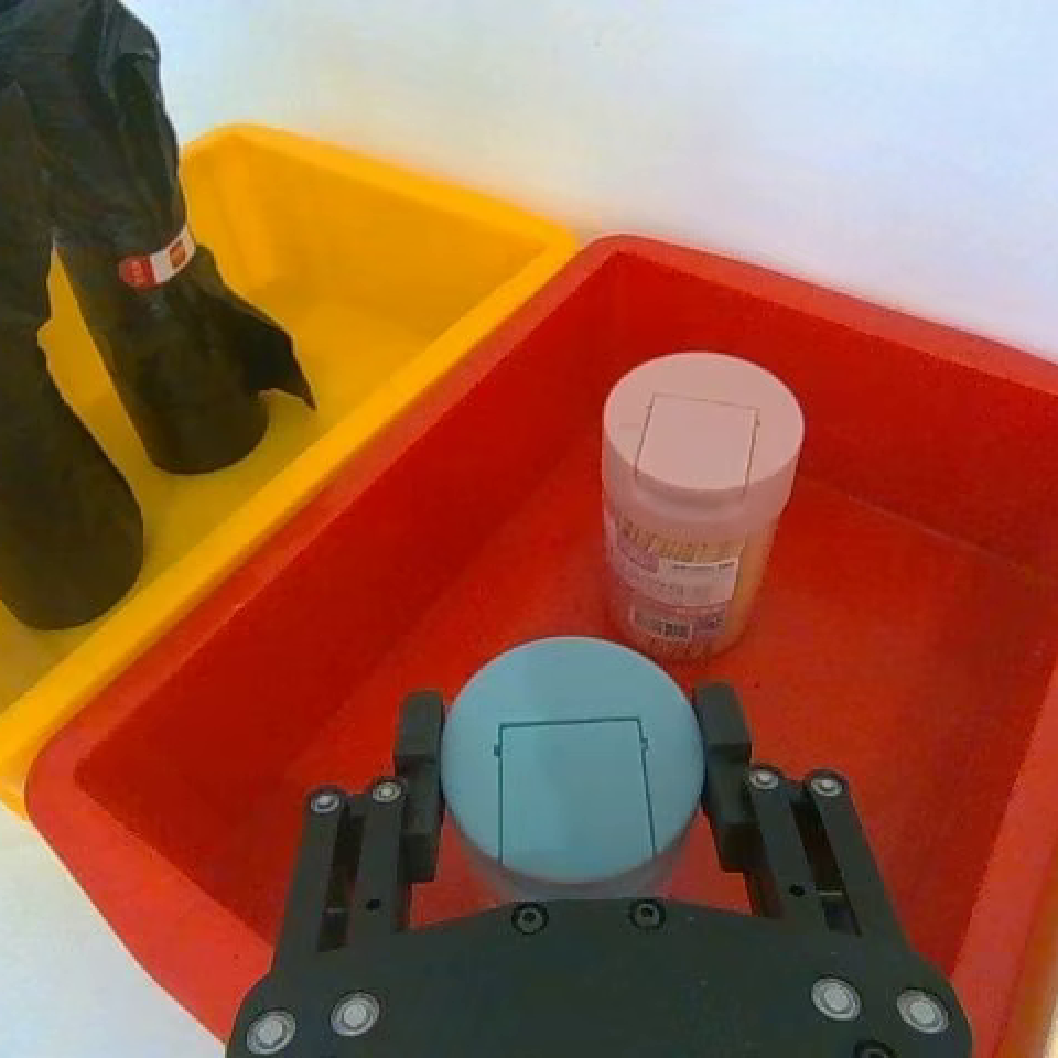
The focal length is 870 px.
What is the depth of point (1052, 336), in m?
0.24
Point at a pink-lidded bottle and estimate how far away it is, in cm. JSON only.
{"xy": [697, 499], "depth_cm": 20.4}
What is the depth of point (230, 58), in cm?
37.3
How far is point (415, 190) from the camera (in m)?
0.33
